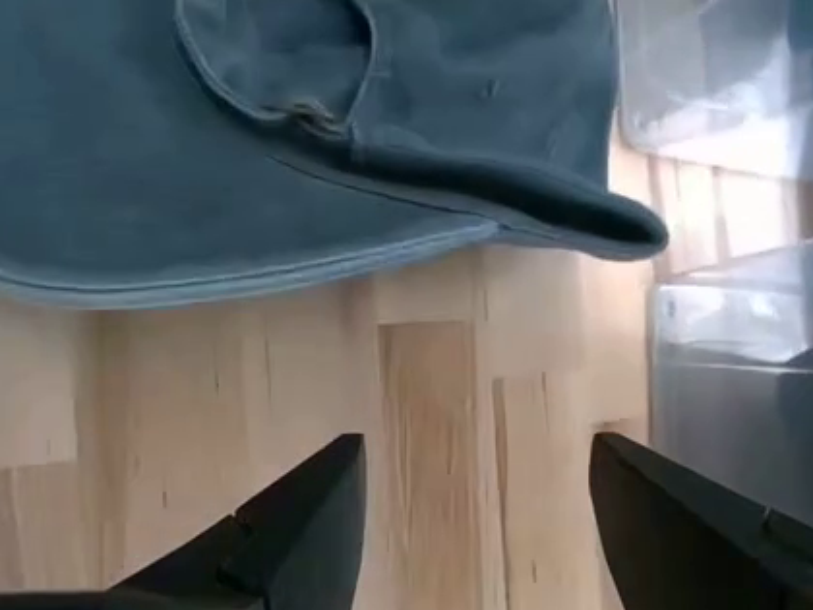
claw alignment to the hat @ 246,136:
left by 5.8 cm, then up by 5.1 cm
the hat @ 246,136 z-depth:
16.2 cm
